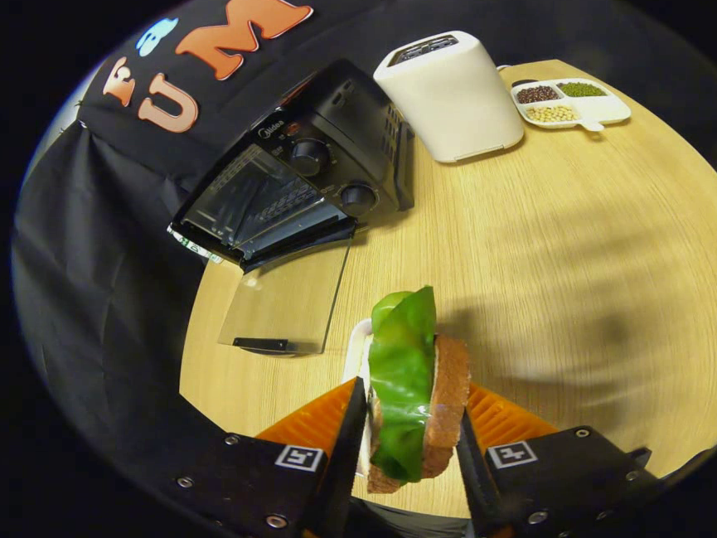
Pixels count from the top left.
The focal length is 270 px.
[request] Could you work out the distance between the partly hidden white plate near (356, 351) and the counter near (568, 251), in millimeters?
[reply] Close to 204 millimeters.
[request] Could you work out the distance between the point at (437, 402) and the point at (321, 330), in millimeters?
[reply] Close to 234 millimeters.
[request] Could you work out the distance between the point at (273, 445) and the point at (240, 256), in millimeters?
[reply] Close to 420 millimeters.
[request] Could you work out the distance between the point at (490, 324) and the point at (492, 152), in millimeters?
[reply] Close to 232 millimeters.
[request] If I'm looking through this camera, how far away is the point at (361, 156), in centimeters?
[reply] Estimated at 24.6 centimeters.
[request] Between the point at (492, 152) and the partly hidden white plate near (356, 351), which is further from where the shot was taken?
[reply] the point at (492, 152)
